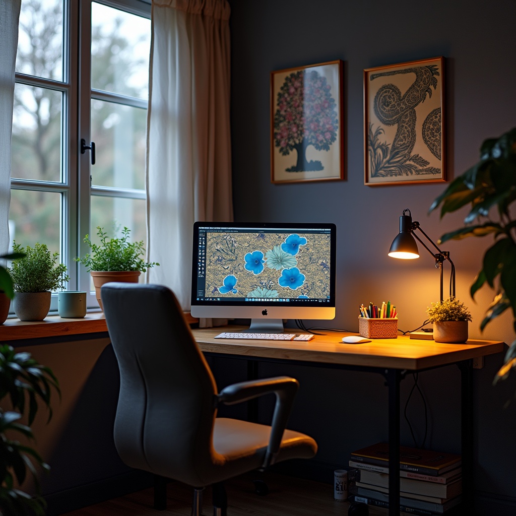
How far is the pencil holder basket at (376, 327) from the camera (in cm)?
264.3
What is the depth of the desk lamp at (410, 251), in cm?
264.6
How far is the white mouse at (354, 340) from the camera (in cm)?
250.6
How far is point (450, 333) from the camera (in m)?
2.496
